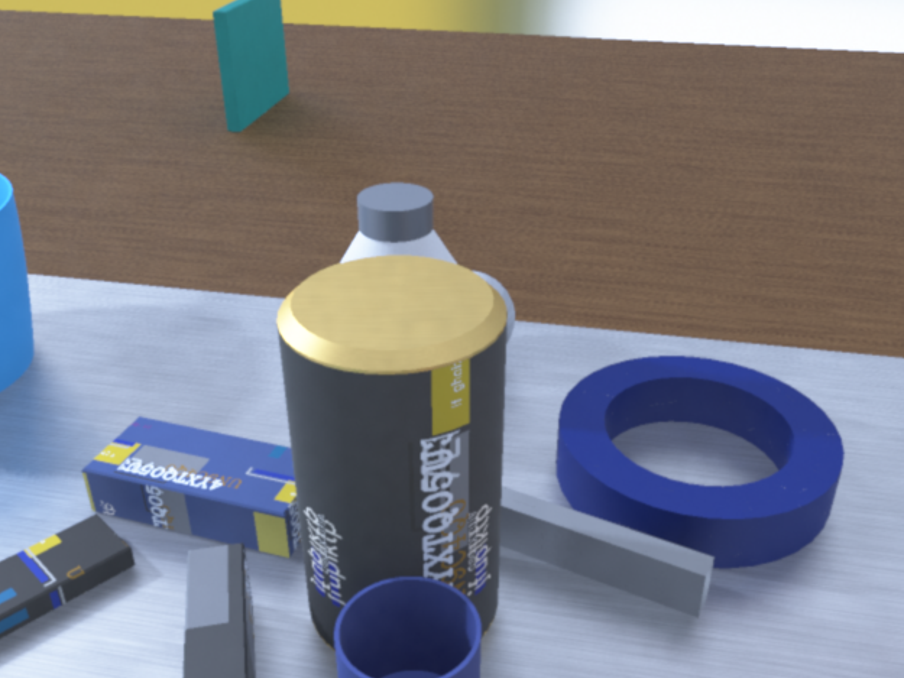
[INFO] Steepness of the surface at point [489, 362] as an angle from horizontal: 90°
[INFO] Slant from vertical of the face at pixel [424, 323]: 90°
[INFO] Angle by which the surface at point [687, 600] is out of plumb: 0°
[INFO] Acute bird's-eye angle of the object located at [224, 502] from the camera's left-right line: 18°
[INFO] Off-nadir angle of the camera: 60°
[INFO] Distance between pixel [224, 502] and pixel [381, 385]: 13 centimetres
